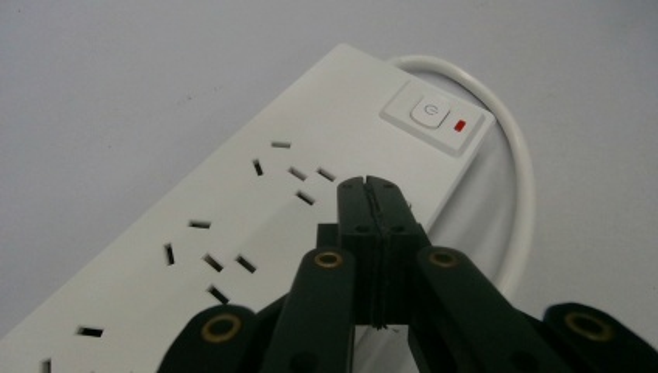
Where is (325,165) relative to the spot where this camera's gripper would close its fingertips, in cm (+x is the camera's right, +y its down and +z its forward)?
(-1.1, -1.6, 1.8)

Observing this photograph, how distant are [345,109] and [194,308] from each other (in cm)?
9.6

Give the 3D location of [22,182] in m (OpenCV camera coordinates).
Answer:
(-0.144, -0.002, 0.156)

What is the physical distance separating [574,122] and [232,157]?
0.175 m

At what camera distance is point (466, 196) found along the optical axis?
0.153 metres

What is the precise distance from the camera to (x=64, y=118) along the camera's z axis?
0.176m

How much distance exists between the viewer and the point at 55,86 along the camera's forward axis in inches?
7.41

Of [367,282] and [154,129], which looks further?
[154,129]

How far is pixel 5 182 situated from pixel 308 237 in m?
0.151

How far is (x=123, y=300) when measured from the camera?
0.346 ft

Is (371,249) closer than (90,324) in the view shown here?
Yes

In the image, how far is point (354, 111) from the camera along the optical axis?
146 mm

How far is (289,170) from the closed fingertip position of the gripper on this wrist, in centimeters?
3.4

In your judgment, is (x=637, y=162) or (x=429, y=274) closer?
(x=429, y=274)

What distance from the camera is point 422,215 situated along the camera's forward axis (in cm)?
11.9

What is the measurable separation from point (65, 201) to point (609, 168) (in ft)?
0.837

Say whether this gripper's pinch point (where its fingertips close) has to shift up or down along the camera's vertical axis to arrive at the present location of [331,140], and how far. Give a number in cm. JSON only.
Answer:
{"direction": "up", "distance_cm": 2.6}

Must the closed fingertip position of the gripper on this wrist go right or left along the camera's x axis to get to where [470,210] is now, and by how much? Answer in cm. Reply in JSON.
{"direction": "right", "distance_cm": 5.3}

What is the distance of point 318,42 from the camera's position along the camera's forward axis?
0.208 meters

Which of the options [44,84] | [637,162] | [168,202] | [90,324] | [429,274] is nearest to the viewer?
[429,274]

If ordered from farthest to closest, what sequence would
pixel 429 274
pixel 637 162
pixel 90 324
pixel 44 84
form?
pixel 44 84 → pixel 637 162 → pixel 90 324 → pixel 429 274

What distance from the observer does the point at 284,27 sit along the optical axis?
0.708 ft

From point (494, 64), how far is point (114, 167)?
21.5 centimetres

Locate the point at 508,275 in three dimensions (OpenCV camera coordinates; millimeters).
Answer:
(72, 36, 134)

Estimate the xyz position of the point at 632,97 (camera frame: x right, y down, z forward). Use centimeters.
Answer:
(16.8, -5.0, 18.6)

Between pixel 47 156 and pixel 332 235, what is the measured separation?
0.161 meters

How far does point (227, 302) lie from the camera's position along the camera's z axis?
10.5cm
